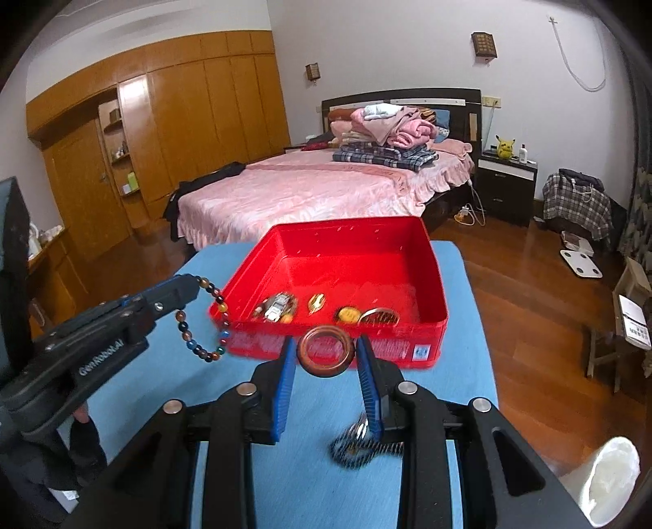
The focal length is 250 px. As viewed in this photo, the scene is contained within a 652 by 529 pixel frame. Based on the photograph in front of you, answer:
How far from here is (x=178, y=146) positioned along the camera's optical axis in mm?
2328

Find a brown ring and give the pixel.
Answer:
(325, 353)

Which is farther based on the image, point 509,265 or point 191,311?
point 509,265

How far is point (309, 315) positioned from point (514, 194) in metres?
1.823

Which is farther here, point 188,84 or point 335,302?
point 188,84

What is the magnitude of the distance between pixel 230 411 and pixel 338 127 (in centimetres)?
191.6

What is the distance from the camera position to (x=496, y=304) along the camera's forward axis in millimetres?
906

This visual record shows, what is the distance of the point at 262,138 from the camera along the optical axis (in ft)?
10.078

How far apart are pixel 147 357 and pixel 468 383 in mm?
410

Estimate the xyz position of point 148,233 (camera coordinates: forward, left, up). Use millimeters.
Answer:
(2510, 2213, 555)

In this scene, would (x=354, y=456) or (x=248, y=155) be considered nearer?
(x=354, y=456)

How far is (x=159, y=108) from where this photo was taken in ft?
6.332

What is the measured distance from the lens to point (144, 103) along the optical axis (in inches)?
69.35

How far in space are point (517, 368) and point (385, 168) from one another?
110.3 centimetres

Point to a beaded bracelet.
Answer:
(204, 322)

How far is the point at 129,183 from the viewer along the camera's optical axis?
2.140 m

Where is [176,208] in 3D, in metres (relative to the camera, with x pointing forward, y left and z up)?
(1.572, 1.113, 0.513)

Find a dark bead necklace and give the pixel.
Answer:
(359, 446)

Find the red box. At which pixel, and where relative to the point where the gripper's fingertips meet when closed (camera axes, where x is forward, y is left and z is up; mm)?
[432, 293], offset (131, -117, 19)

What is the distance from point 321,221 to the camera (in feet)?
1.292

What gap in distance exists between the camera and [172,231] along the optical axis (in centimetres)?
169.4
